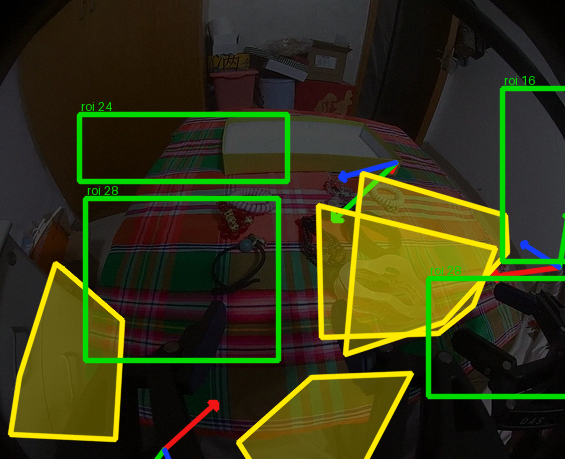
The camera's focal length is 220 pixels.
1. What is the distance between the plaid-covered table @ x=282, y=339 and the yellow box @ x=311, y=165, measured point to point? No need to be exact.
~23 centimetres
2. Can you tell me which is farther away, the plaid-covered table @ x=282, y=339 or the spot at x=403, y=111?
the spot at x=403, y=111
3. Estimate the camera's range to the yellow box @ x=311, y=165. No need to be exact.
~29 centimetres
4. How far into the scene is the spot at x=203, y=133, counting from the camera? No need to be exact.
~37 centimetres
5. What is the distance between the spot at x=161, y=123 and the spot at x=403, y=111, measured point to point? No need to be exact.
~214 centimetres
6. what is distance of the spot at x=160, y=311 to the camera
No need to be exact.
~17 centimetres
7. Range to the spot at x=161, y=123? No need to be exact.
~62 centimetres
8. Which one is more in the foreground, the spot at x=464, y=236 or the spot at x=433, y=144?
the spot at x=464, y=236
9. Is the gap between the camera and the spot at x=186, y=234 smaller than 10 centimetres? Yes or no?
no
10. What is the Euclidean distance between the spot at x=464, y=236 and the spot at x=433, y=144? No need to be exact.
~205 centimetres
